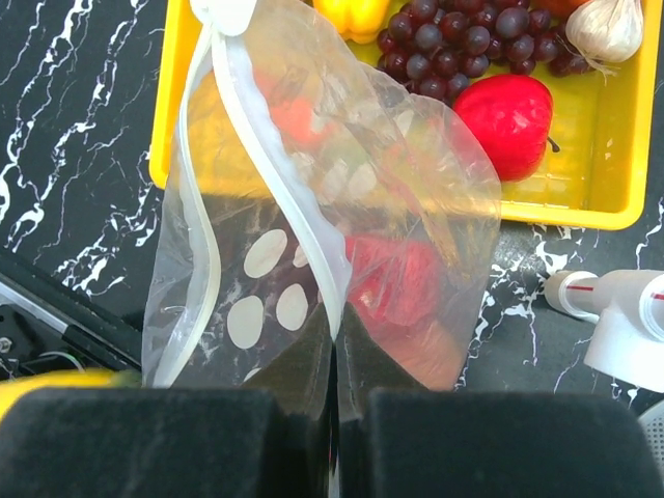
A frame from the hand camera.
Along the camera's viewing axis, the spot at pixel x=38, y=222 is 0.447 m out.
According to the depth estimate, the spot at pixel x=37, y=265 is 0.445 m from the camera.
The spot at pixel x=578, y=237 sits 0.371 m from the camera.
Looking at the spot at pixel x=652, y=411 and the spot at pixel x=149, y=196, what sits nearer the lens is the spot at pixel x=652, y=411.
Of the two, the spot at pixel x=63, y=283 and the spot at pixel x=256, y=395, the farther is the spot at pixel x=63, y=283.
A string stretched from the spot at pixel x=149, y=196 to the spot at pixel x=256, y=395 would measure 0.433 m.
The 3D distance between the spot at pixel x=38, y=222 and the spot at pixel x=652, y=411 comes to 0.579 m.
